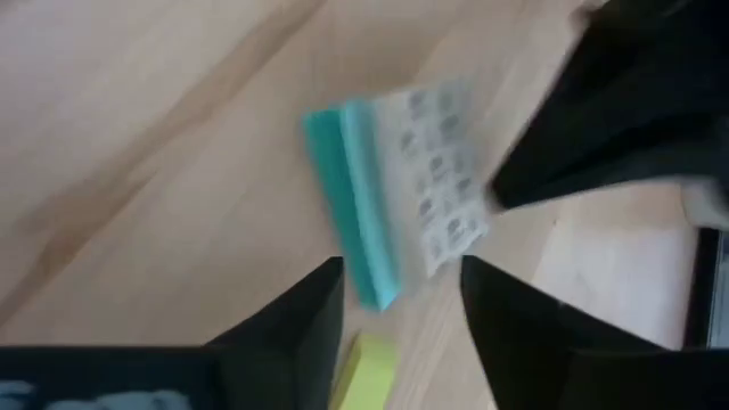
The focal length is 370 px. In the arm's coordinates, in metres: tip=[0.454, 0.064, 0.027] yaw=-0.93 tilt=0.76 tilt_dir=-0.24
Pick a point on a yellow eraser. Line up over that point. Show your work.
Yellow eraser: at (366, 382)
Spot straight below the gripper: (338, 263)
Error right in the picture ≈ 0.012 m
Error up in the picture ≈ -0.045 m
Picture right, in the arm's axes = (cos(yaw), sin(yaw)) = (cos(-0.93), sin(-0.93)) = (0.598, -0.802)
Picture up, in the arm's axes = (-sin(yaw), cos(yaw)) = (0.802, 0.598)
Move = error right · picture right + error up · picture up = 0.012 · (0.598, -0.802) + (-0.045) · (0.802, 0.598) = (-0.029, -0.037) m
New position = tip + move = (0.454, 0.064) + (-0.029, -0.037) = (0.425, 0.027) m
Distance to move = √((-0.029)² + (-0.037)²) = 0.047 m
Already lined up (within 0.02 m)? 0.047 ≥ 0.02, so no
